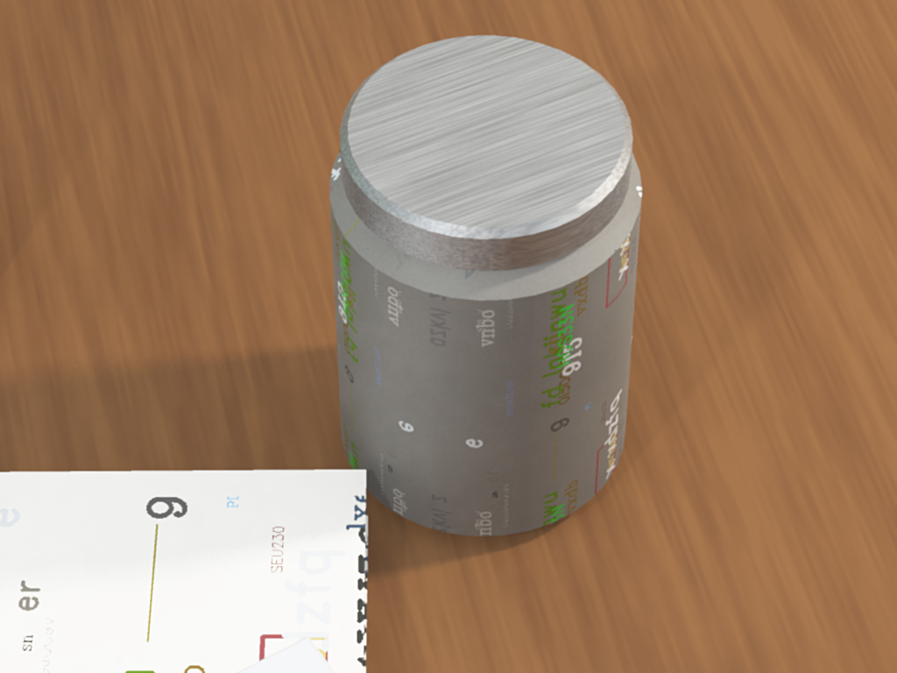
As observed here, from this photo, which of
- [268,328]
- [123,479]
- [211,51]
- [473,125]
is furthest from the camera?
[211,51]

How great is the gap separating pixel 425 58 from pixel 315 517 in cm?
12.3

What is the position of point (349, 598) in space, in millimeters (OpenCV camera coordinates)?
(-25, 67, 706)

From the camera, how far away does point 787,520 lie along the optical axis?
74.9cm

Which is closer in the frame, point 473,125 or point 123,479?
point 473,125

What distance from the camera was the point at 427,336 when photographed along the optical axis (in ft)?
2.241

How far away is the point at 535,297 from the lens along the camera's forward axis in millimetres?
671

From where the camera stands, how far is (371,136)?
0.679m

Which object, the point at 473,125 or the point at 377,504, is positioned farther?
the point at 377,504

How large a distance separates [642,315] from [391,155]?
0.148 m

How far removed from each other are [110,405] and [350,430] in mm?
78

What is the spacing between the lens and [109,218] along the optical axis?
0.826 meters

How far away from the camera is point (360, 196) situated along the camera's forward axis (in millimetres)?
672

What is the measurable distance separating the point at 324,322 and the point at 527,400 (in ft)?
0.378

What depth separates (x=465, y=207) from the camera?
66.2cm

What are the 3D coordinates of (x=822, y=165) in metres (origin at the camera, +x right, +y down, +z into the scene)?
(0.113, -0.052, 0.841)

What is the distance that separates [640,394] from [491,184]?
0.429 ft

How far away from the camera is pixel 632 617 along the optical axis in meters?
0.727

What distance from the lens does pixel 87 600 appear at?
0.706 metres

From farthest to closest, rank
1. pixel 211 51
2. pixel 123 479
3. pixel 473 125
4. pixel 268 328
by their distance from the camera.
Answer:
pixel 211 51, pixel 268 328, pixel 123 479, pixel 473 125

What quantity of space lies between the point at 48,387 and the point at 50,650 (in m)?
0.108

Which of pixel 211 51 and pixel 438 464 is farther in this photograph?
pixel 211 51

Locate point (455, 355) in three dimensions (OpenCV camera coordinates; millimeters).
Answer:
(2, 5, 685)
